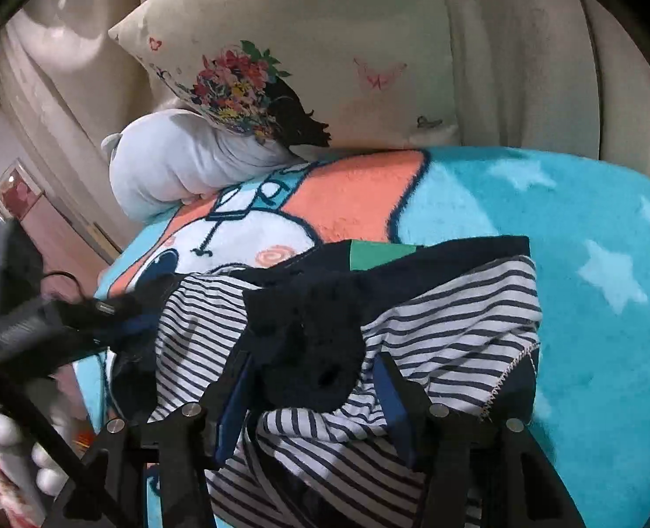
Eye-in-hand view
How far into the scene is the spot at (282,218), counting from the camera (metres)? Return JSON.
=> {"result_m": 0.249}
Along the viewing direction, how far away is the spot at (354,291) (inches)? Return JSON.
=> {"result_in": 5.1}
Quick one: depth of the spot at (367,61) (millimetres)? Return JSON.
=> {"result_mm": 163}
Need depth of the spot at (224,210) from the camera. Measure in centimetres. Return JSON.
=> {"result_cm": 32.7}
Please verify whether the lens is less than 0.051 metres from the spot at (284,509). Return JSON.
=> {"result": false}
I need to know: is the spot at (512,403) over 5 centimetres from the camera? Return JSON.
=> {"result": true}
